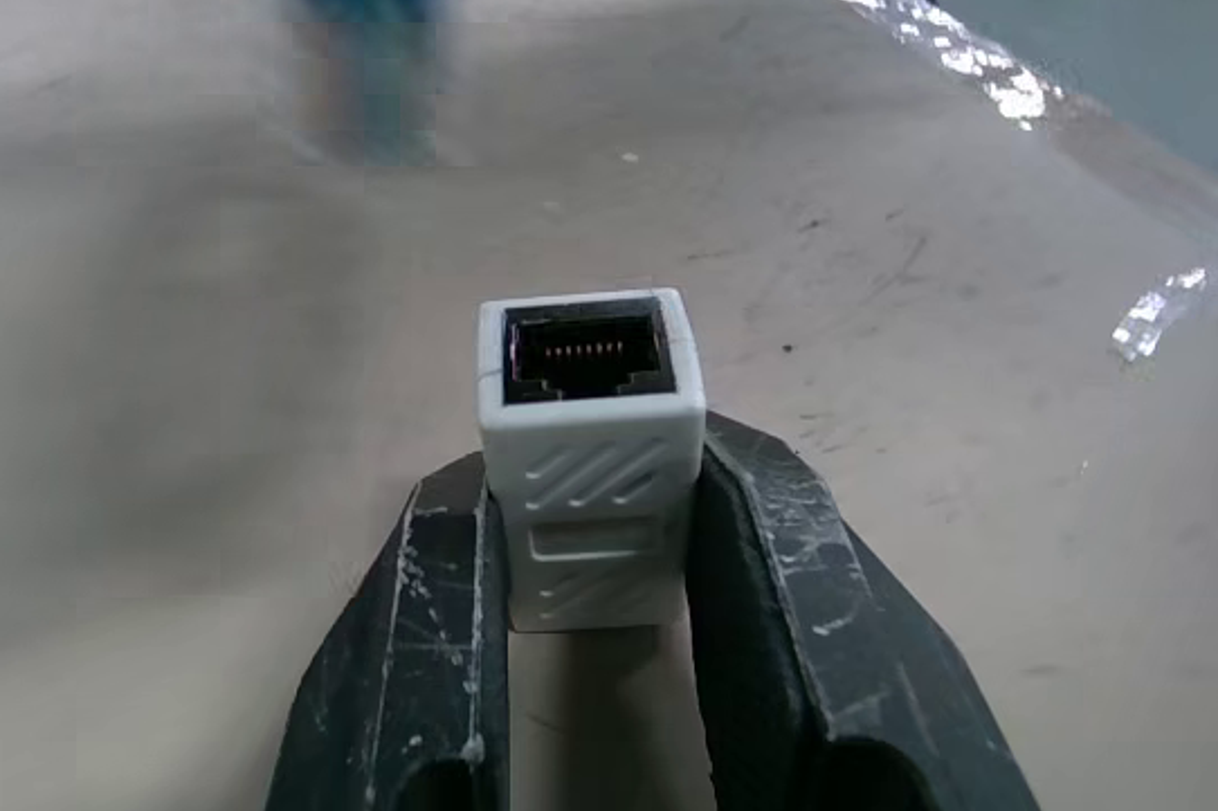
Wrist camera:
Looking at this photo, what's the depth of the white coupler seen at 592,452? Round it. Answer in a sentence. The distance between the lens and the white coupler seen at 592,452 is 8 centimeters.
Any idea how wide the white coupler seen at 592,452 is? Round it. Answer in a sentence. The real-world width of the white coupler seen at 592,452 is close to 2 centimeters.
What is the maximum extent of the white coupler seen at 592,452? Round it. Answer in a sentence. Measured end to end, the white coupler seen at 592,452 is approximately 4 centimeters.
